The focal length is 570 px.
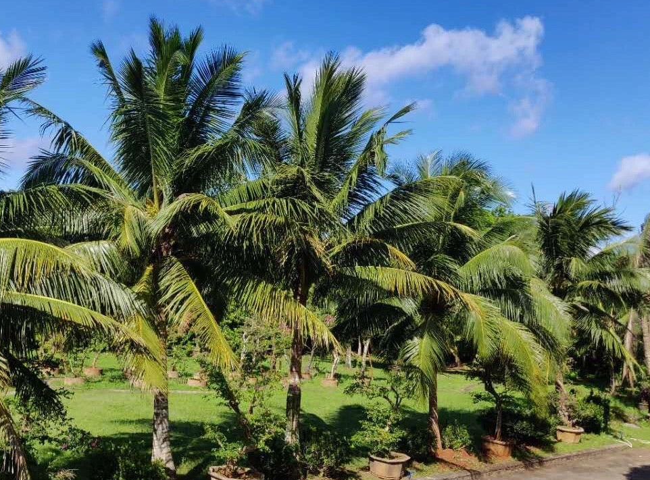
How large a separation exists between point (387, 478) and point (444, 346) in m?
2.72

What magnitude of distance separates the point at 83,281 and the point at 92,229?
210 cm

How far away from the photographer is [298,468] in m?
9.71

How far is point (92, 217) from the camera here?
770 centimetres

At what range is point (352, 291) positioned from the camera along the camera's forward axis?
9.92 m

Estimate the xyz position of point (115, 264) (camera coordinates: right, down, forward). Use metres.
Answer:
(-2.70, 0.32, 7.33)

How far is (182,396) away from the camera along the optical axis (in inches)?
655

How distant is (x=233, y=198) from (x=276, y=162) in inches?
43.7

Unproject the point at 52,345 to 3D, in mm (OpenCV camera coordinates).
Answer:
(-4157, 1606, 8619)

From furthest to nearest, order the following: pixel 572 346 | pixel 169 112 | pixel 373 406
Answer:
1. pixel 572 346
2. pixel 373 406
3. pixel 169 112

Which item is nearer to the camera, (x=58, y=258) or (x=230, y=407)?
(x=58, y=258)

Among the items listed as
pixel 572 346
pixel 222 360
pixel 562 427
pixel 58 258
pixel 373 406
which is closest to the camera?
pixel 58 258

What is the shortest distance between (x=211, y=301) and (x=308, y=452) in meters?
3.41

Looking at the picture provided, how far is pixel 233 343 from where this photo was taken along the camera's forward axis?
32.1 feet

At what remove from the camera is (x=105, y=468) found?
25.5ft

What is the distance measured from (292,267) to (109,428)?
5.81 metres

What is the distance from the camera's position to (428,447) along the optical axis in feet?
39.9

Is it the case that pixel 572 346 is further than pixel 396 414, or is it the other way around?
pixel 572 346

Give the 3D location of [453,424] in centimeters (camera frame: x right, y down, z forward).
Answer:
(348, 502, 1552)

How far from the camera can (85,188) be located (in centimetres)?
662

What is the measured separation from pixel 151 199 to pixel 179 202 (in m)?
1.50

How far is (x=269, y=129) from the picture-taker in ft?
32.9

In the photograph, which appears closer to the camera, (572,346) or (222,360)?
(222,360)
